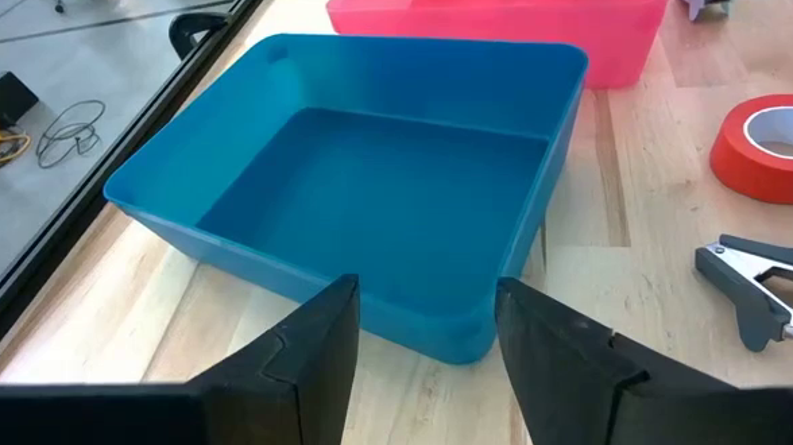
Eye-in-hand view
What's the fingertip-to-target distance if the target is the teal bin @ [359, 201]? Give it in millimetres.
Answer: About 199 millimetres
